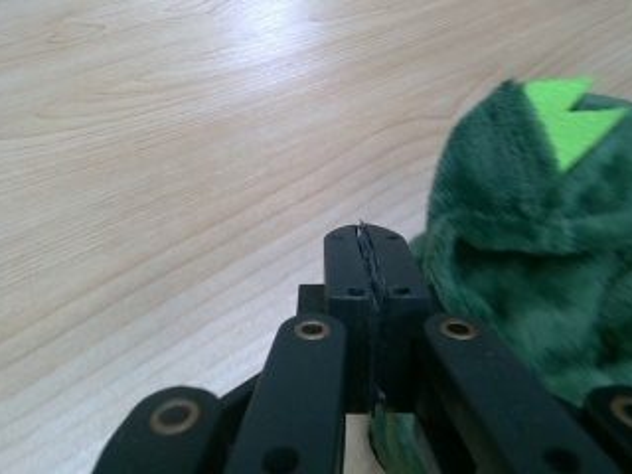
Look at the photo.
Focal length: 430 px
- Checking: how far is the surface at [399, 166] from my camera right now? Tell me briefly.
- Approximately 22.5 cm.
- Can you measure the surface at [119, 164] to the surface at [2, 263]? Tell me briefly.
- Roughly 6.4 cm.
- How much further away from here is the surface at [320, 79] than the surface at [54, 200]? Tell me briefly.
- My estimate is 5.8 cm.
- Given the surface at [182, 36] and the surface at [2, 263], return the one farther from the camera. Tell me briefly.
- The surface at [182, 36] is deeper.
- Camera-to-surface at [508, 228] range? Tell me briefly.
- Its depth is about 13.0 cm.
